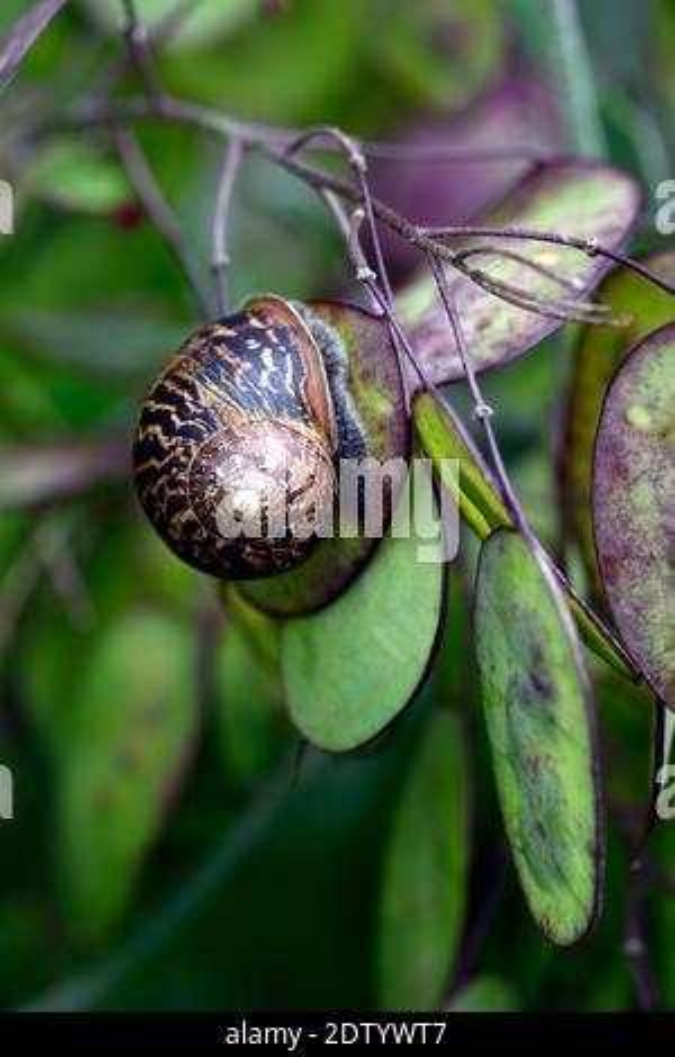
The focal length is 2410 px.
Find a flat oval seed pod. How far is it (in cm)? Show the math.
Position in the image: (538, 736)
Opposite edges: (507, 529), (570, 943)
Size in pixels = √((570 − 507)² + (943 − 529)²) = 419 px
True size ≈ 4.0 cm
Distance = focal length × true size / size in pixels = 2410 × 4.0 / 419 = 23.0 cm
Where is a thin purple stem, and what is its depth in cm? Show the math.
Position in the image: (223, 221)
Opposite edges: (219, 311), (232, 138)
Size in pixels = √((232 − 219)² + (311 − 138)²) = 173 px
True size ≈ 2.1 cm
Distance = focal length × true size / size in pixels = 2410 × 2.1 / 173 = 29.3 cm
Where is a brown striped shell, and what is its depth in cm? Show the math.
Position in the image: (241, 444)
Opposite edges: (226, 576), (257, 297)
Size in pixels = √((257 − 226)² + (576 − 297)²) = 281 px
True size ≈ 2.9 cm
Distance = focal length × true size / size in pixels = 2410 × 2.9 / 281 = 24.9 cm
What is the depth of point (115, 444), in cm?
37.2
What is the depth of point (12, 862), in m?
0.385
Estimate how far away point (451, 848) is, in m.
0.293
